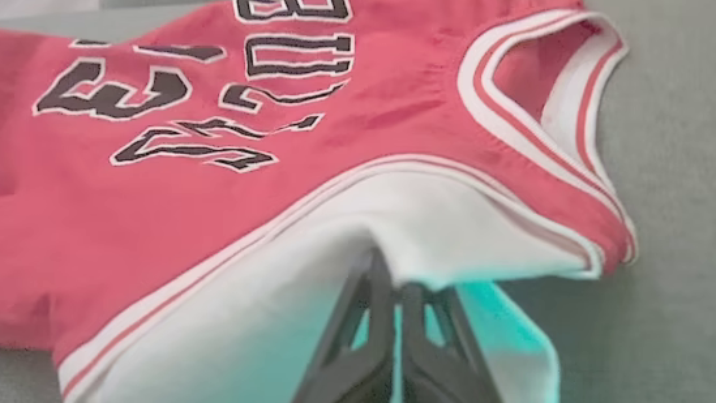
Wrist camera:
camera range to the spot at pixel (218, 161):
25.1 cm
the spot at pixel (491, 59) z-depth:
26.6 cm
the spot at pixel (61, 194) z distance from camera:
25.9 cm
